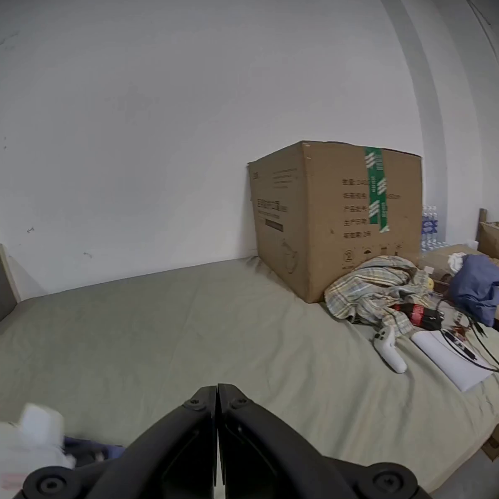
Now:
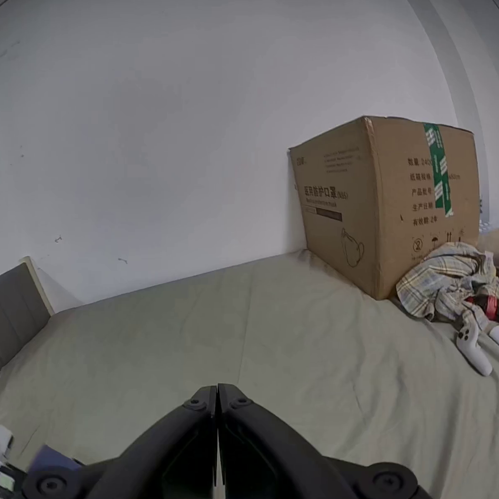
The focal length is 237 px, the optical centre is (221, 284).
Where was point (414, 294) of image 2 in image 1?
[339, 299]
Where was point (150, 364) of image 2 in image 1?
[102, 345]
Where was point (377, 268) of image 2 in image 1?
[307, 275]
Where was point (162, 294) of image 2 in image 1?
[121, 288]
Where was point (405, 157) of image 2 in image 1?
[340, 177]
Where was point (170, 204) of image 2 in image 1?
[134, 206]
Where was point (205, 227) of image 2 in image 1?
[165, 230]
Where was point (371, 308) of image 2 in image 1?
[299, 309]
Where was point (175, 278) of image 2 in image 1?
[134, 274]
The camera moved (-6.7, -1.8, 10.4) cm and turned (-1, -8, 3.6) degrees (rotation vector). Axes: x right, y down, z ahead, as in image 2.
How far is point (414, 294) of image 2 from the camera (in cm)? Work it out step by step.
Match in image 1: (339, 299)
Lens distortion: too large to triangulate
Depth by eye: about 48.1 cm
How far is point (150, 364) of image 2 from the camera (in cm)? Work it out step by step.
Match in image 1: (102, 345)
Lens distortion: too large to triangulate
Depth by eye: about 58.3 cm
